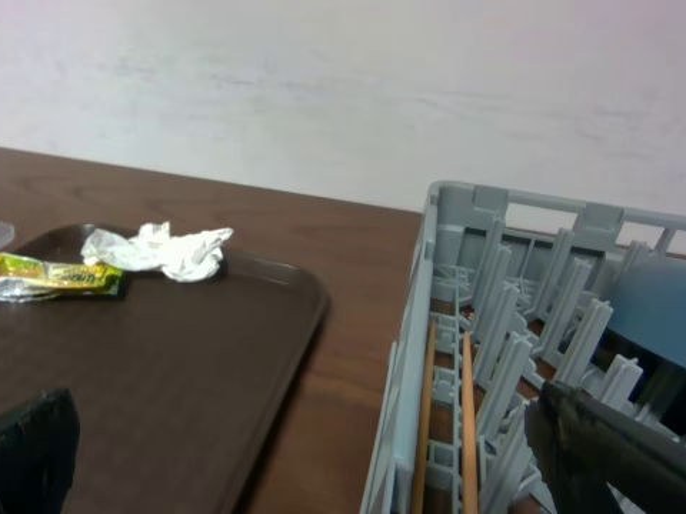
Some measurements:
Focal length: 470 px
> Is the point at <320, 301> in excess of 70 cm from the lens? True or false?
False
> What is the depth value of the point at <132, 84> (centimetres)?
60 cm
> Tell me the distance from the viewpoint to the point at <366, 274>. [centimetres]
47 cm
